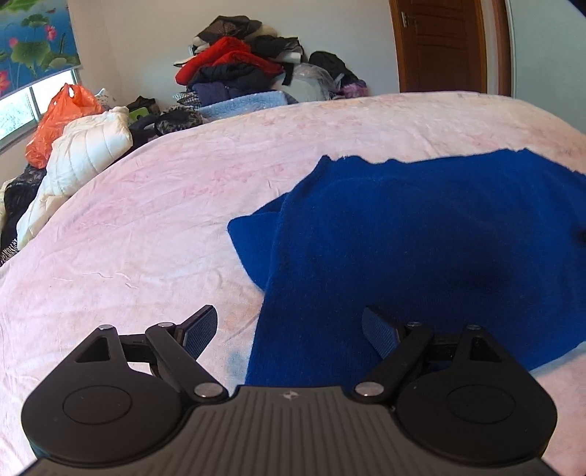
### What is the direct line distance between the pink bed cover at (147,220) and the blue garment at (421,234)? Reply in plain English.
I'd say 31.3cm.

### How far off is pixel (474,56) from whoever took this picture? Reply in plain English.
It's about 159.2cm away.

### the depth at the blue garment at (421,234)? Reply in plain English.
18.8cm from the camera.

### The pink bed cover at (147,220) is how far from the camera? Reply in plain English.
Close to 32.0cm.

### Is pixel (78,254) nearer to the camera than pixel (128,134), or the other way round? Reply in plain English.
Pixel (78,254), by the look of it.

